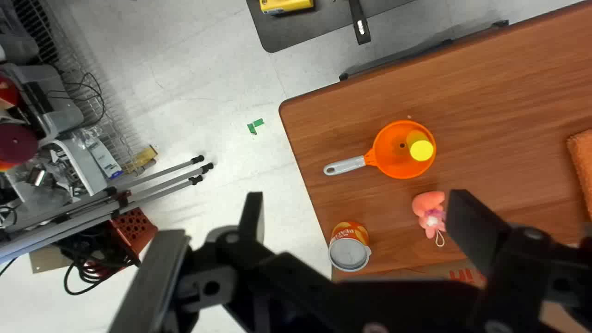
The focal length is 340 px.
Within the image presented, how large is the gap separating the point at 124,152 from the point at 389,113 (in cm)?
134.2

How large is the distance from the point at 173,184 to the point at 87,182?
327 millimetres

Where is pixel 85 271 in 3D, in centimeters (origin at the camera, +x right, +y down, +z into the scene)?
(-100.4, 49.5, 161.5)

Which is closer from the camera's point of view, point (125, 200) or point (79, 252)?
point (125, 200)

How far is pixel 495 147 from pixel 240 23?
1.001 metres

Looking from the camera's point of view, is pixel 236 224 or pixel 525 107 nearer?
pixel 525 107

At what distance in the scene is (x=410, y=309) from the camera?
0.279 feet

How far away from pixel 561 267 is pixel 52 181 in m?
1.668

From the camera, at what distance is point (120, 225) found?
1.493 meters

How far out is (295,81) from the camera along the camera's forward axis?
1.277 meters

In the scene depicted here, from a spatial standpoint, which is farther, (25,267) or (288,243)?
(25,267)

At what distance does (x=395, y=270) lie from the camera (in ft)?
2.061

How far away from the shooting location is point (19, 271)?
203.8 cm

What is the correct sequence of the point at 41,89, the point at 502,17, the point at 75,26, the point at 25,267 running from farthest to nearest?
the point at 25,267, the point at 75,26, the point at 41,89, the point at 502,17

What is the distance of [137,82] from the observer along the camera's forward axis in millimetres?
1409

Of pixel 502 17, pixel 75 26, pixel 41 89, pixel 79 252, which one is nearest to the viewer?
pixel 502 17

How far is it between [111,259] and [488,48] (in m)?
1.654

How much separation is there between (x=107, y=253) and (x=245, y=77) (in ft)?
3.337

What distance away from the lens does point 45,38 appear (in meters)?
1.329

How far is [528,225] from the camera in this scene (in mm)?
542

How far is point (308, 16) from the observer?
53.3 centimetres

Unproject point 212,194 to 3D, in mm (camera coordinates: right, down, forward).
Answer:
(-389, 126, 1572)

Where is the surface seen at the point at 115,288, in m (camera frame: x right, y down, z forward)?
(-1.022, 0.685, 1.912)
